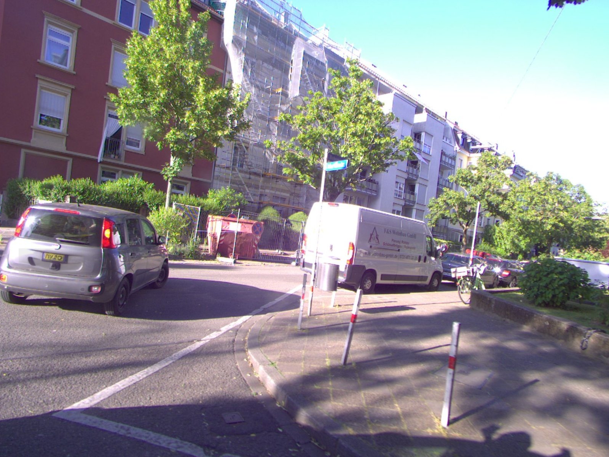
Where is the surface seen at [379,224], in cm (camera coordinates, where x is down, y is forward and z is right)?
(-12, 1104, 219)

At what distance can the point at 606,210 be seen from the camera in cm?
6025

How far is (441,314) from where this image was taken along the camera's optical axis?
8457 millimetres

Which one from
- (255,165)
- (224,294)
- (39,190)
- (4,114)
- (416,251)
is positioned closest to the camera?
(224,294)

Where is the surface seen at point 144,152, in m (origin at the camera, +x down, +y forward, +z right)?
(-4.41, 22.93, -9.71)

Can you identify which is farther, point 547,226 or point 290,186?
point 547,226

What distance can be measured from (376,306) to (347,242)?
2.29m

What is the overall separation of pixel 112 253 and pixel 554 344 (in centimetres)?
754

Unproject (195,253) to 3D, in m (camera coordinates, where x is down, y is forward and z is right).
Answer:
(0.95, 14.54, -4.23)

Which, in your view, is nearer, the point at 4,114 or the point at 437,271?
the point at 437,271

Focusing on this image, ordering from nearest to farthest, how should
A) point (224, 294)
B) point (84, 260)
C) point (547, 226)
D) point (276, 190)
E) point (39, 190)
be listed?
point (84, 260) → point (224, 294) → point (39, 190) → point (276, 190) → point (547, 226)

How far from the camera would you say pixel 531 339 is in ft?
22.7

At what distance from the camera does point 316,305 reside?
8.19m

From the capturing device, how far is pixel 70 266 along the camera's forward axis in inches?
193

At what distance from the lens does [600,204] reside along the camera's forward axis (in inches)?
2359

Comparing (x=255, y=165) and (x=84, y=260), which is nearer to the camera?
(x=84, y=260)

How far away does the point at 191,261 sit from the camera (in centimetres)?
1401

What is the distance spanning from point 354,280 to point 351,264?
0.48 meters

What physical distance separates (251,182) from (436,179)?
25.0 metres

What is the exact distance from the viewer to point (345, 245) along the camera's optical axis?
414 inches

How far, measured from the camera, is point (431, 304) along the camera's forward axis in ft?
33.1

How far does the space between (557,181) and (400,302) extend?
58.2 m

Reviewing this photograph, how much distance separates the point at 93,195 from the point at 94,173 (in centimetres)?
464
